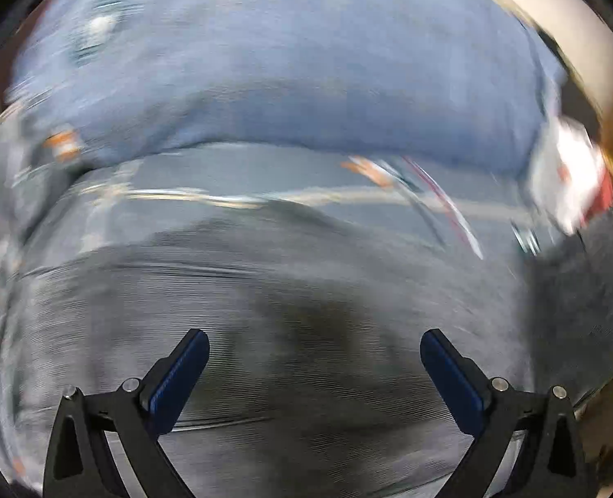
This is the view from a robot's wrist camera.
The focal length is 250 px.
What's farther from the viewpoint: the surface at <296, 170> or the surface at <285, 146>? The surface at <285, 146>
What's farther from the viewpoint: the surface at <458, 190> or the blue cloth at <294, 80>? The surface at <458, 190>
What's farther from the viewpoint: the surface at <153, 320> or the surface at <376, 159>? The surface at <376, 159>
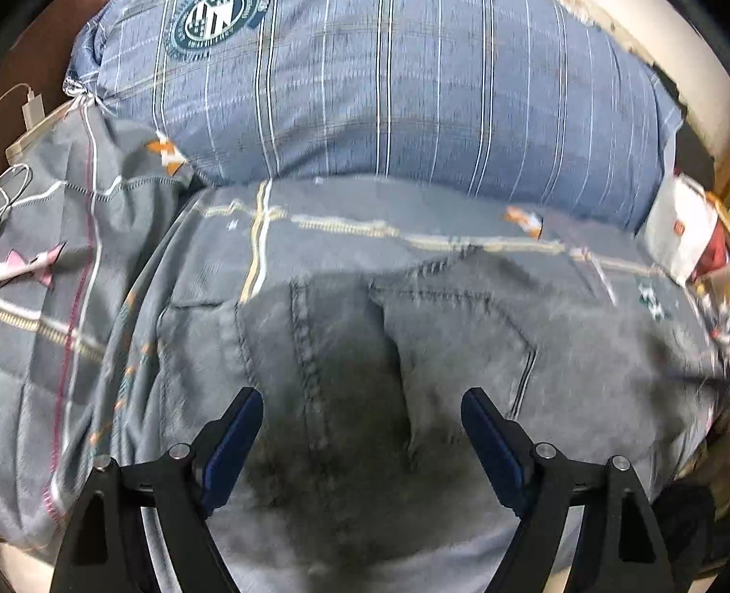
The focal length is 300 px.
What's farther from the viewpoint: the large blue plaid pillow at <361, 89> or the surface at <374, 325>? The large blue plaid pillow at <361, 89>
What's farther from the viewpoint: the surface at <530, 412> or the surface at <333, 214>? The surface at <333, 214>
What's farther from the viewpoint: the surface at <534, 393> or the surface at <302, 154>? The surface at <302, 154>
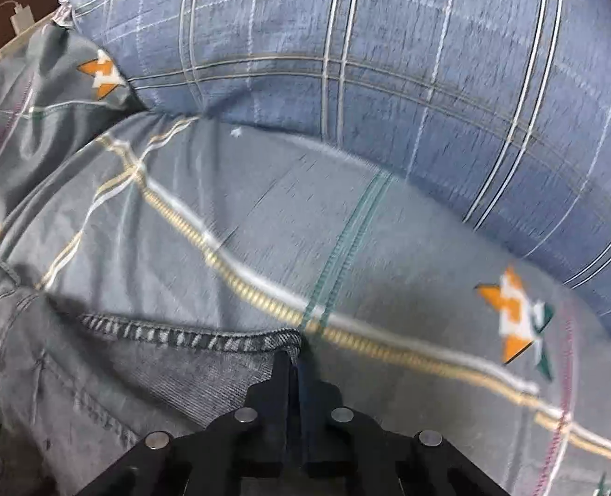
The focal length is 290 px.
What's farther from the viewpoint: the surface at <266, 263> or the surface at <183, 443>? The surface at <266, 263>
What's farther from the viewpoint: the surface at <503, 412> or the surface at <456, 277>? The surface at <456, 277>
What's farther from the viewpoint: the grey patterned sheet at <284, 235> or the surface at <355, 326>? The grey patterned sheet at <284, 235>
